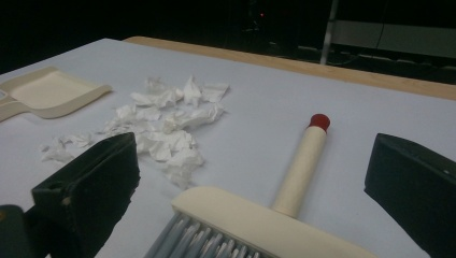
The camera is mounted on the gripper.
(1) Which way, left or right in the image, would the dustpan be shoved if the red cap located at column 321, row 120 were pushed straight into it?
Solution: Left.
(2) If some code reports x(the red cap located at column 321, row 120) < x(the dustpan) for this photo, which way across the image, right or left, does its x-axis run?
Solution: Left.
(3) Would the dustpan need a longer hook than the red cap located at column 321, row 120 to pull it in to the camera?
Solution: Yes.
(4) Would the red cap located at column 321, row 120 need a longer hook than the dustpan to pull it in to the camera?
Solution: No.
